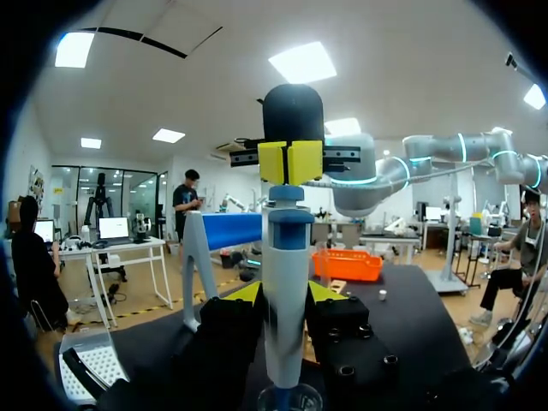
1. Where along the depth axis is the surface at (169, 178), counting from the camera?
Roughly 4.2 meters from the viewpoint.
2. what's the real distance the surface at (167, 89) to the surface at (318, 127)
About 2.7 meters.
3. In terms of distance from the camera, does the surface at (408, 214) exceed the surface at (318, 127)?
Yep
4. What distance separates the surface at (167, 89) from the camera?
I'd estimate 1.6 meters.
